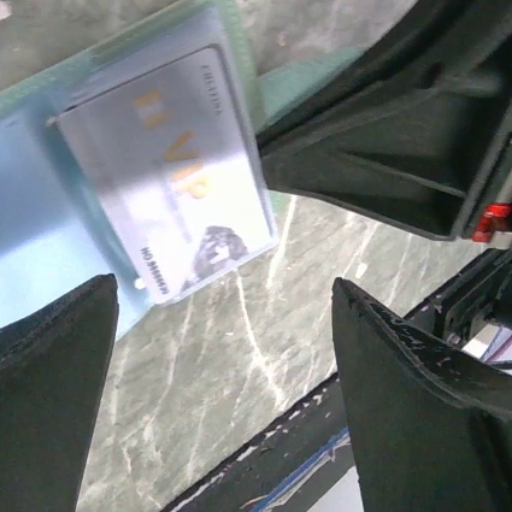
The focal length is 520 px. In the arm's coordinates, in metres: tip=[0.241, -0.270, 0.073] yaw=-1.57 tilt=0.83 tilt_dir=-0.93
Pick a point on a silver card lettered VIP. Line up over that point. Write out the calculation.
Silver card lettered VIP: pixel (154, 139)
Going straight down, the gripper lands at: (133, 230)
Error right in the image ≈ 0.010 m
Error up in the image ≈ 0.032 m
Image right, in the arm's axes = (cos(yaw), sin(yaw)) = (cos(-1.57), sin(-1.57)) = (0.001, -1.000)
Image up, in the arm's axes = (-sin(yaw), cos(yaw)) = (1.000, 0.001)
Move = error right × image right + error up × image up = 0.010 × (0.001, -1.000) + 0.032 × (1.000, 0.001) = (0.032, -0.010) m
Goal = tip + move = (0.241, -0.270) + (0.032, -0.010) = (0.273, -0.280) m
Length of the move = √(0.032² + (-0.010)²) = 0.034 m
Lined up before moving (within 0.02 m)? 0.034 ≥ 0.02, so no
